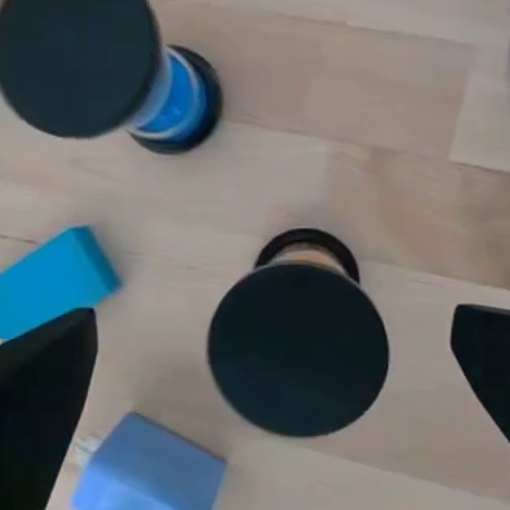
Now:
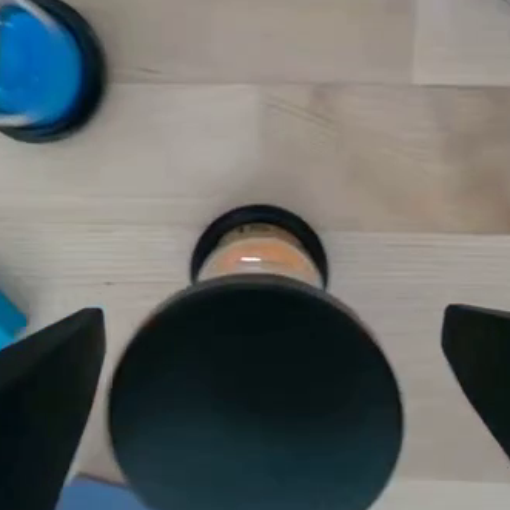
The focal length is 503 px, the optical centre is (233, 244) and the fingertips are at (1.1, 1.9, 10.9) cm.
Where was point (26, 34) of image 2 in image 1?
[178, 79]
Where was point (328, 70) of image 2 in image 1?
[386, 139]
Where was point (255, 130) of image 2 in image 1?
[322, 173]
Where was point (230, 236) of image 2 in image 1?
[289, 248]
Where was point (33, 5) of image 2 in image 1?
[182, 58]
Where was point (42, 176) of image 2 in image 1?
[158, 178]
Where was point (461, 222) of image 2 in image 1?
[471, 273]
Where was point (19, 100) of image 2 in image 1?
[162, 123]
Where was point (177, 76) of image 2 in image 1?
[274, 124]
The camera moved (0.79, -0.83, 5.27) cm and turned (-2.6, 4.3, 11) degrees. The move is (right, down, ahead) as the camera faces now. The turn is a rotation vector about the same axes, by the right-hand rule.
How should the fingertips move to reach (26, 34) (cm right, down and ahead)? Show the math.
Same point in image 1: (178, 79)
Lens distortion: small
With the camera's turn undone = (178, 79) rotated by (2.6, -4.3, -11) degrees = (105, 69)
Parallax in x = 105 − 26 = 79 px
Pixels from centre = 105 − 233 = -128 px
Depth = (focal length × move right − pixels from centre × move ahead) ÷ parallax = (503 × 0.79 − (-128) × 5.27) ÷ 79 = (397.37 − (-674.56)) ÷ 79 = 1071.93 ÷ 79 = 13.6 cm
Right of the camera = (x − centre x) × depth ÷ focal length = (26 − 233) × 13.6 ÷ 503 = -5.6 cm
Down from the camera = (y − centre y) × depth ÷ focal length = (34 − 244) × 13.6 ÷ 503 = -5.7 cm
Offset = (right, down, depth) − fingertips = (-5.6, -5.7, 13.6) − (1.1, 1.9, 10.9) = (-6.7, -7.6, 2.7) cm
Would the fingertips close on that exact spot? no
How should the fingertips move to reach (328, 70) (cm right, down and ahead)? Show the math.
Same point in image 1: (386, 139)
Lens distortion: small
With the camera's turn undone = (386, 139) rotated by (2.6, -4.3, -11) degrees = (323, 94)
Parallax in y = 94 − 70 = 24 px
Pixels from centre = 94 − 244 = -150 px
Depth = (focal length × move down − pixels from centre × move ahead) ÷ parallax = (503 × (-0.83) − (-150) × 5.27) ÷ 24 = (-417.49 − (-790.5)) ÷ 24 = 373.01 ÷ 24 = 15.5 cm
Right of the camera = (x − centre x) × depth ÷ focal length = (328 − 233) × 15.5 ÷ 503 = 2.9 cm
Down from the camera = (y − centre y) × depth ÷ focal length = (70 − 244) × 15.5 ÷ 503 = -5.4 cm
Offset = (right, down, depth) − fingertips = (2.9, -5.4, 15.5) − (1.1, 1.9, 10.9) = (1.8, -7.3, 4.6) cm
Would the fingertips close on that exact spot? no
